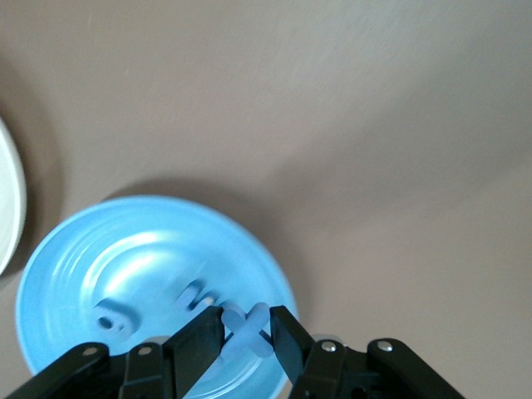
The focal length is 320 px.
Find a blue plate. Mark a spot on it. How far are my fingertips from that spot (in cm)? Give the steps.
Where the fingertips would meet: at (246, 318), depth ≈ 16.4 cm
Blue plate: at (122, 259), depth ≈ 23.9 cm
Forward = object depth - fingertip depth = 23.9 - 16.4 = 7.5 cm
Right of the fingertips ≈ -9.7 cm
Down from the fingertips ≈ -1.6 cm
Distance = sqrt(forward^2 + right^2 + down^2) = sqrt(7.5^2 + (-9.7)^2 + (-1.6)^2) = 12.4 cm
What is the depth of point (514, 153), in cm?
22.3
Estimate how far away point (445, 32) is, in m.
0.207
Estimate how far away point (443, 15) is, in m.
0.204
